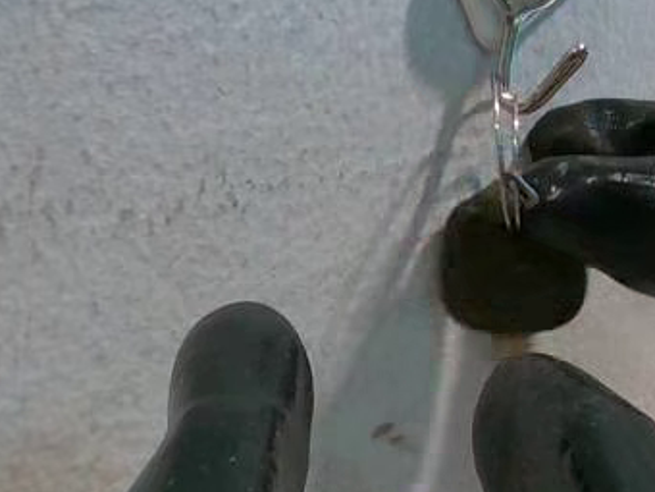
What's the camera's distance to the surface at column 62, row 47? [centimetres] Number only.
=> 12.3
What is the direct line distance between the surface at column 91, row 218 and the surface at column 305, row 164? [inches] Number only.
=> 1.8
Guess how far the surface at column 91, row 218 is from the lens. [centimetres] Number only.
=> 13.6
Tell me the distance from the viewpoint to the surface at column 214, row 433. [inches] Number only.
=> 2.8
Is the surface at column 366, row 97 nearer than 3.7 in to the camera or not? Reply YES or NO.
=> NO.
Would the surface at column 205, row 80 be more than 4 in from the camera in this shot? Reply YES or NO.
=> YES.
